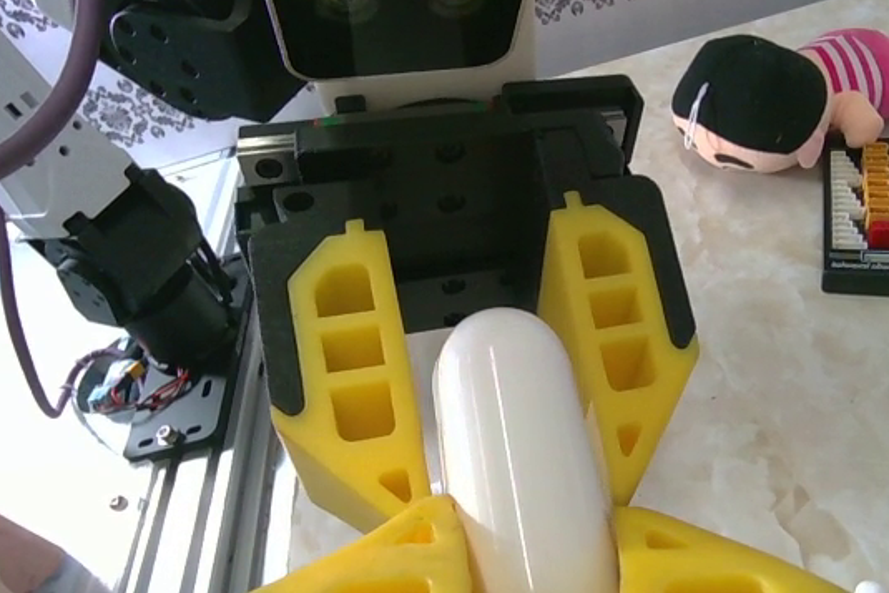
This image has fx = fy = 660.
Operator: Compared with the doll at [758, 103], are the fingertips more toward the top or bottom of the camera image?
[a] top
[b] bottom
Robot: [b] bottom
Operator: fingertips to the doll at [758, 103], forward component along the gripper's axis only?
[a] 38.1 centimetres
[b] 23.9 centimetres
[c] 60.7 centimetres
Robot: [a] 38.1 centimetres
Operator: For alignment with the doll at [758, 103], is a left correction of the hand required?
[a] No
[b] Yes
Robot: [a] No
